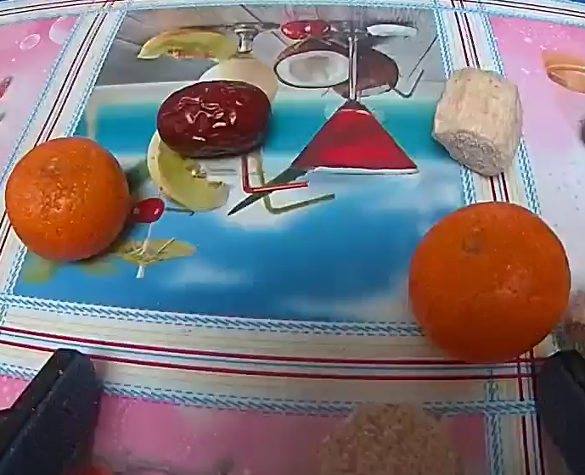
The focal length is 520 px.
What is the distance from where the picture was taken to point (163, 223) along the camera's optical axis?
0.462 feet

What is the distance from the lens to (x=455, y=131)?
0.429 ft

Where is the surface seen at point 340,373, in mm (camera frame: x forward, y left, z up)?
(117, -11, -31)

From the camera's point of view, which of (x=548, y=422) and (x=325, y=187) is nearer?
(x=548, y=422)

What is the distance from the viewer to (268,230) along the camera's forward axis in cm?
13.8

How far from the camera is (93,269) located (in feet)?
0.440

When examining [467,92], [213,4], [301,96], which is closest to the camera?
[467,92]

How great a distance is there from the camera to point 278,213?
0.463 ft

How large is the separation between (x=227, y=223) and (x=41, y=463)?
79 mm

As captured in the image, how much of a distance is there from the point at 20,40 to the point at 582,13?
25.0 cm

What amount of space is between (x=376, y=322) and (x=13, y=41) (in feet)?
0.631

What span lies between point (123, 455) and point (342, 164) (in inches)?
3.85

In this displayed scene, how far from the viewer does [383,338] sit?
121 millimetres

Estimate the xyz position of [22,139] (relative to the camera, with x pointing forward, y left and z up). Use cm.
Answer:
(16.2, 9.5, 3.3)

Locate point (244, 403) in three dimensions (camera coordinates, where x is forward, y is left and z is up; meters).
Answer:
(0.114, 0.011, -0.038)

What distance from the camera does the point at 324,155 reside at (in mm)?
151

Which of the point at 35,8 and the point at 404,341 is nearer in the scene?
the point at 404,341

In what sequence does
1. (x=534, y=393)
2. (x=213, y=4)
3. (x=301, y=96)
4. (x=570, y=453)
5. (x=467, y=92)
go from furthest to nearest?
(x=213, y=4) → (x=301, y=96) → (x=467, y=92) → (x=534, y=393) → (x=570, y=453)

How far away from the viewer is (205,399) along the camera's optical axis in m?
0.115

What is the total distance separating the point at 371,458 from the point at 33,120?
155mm

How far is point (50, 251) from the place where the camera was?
125 mm

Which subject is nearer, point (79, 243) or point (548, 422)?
point (548, 422)
